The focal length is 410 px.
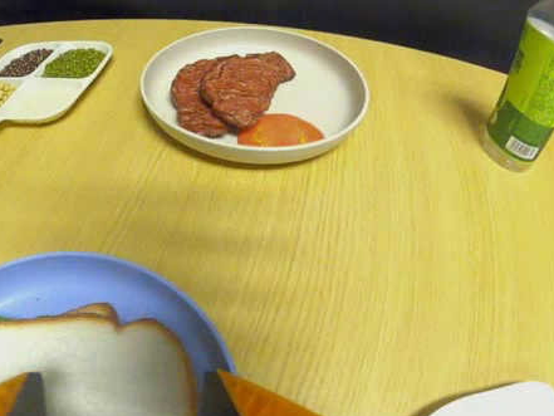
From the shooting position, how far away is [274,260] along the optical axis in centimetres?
26.3

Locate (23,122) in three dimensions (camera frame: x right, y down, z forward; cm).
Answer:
(-23.2, -9.7, 32.6)

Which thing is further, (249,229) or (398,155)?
(398,155)

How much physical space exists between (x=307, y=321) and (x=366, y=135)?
196 millimetres

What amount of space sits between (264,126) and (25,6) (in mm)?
505

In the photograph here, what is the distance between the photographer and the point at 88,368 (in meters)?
0.174

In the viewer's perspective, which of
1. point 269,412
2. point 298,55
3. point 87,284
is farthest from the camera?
point 298,55

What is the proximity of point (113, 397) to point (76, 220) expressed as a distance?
0.504 ft

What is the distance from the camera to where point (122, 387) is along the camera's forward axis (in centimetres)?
17.2

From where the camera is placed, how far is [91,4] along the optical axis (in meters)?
0.497

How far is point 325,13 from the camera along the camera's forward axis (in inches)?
18.93

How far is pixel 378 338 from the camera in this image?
237 millimetres

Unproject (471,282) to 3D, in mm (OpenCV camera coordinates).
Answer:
(146, 56, 270)

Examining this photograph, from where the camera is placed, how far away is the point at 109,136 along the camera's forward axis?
32.7 cm

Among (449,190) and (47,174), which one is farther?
(449,190)

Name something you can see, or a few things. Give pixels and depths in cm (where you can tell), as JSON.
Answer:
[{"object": "blue plate", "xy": [55, 283], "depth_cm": 21.3}, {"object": "green-labelled bottle", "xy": [539, 74]}, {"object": "white plate", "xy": [318, 74], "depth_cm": 39.6}]

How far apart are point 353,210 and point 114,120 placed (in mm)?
223

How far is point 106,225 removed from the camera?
0.870 feet
